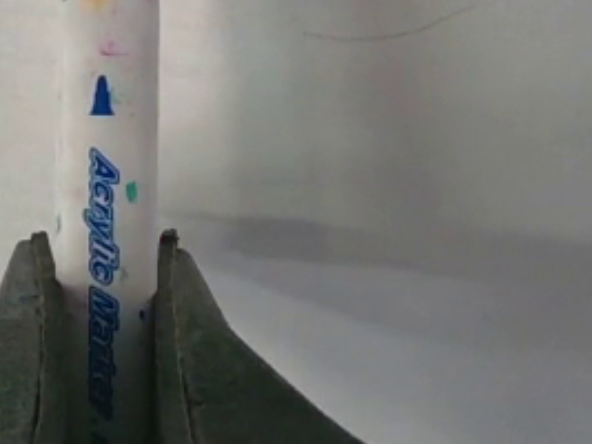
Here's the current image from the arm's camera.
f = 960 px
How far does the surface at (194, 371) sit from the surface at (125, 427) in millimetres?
24

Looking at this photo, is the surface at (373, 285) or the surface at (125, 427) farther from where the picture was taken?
surface at (373, 285)

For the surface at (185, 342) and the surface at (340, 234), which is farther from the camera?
surface at (340, 234)

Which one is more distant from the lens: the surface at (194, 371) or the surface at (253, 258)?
surface at (253, 258)

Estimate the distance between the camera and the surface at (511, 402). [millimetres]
157

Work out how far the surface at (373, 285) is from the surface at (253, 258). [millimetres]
19

